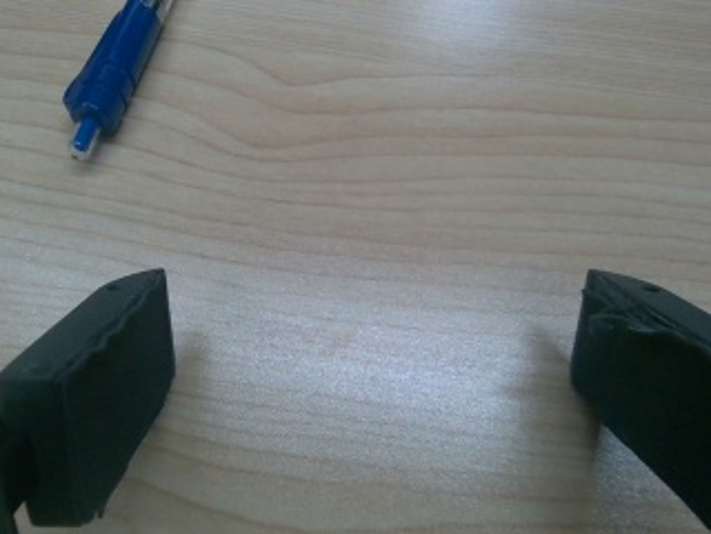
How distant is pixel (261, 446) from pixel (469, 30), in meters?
0.137 m.
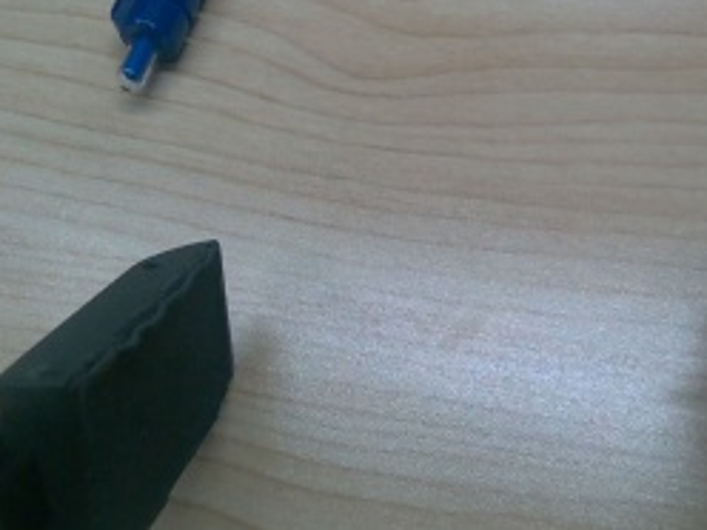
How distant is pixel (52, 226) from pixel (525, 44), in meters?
0.101 m.
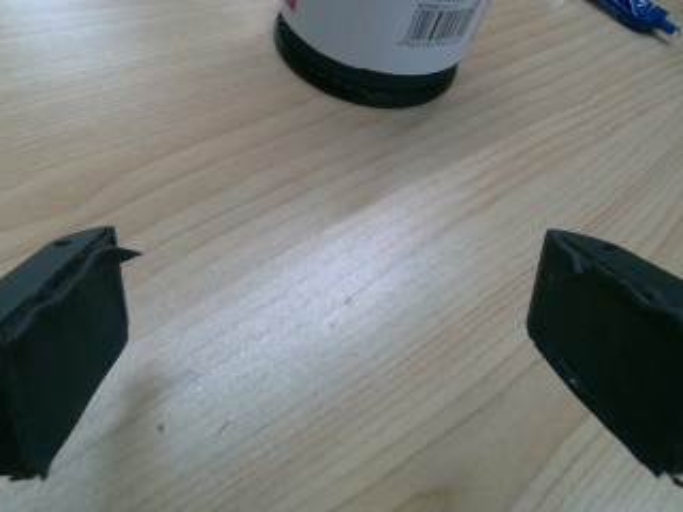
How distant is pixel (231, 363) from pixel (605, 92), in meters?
0.220 m.
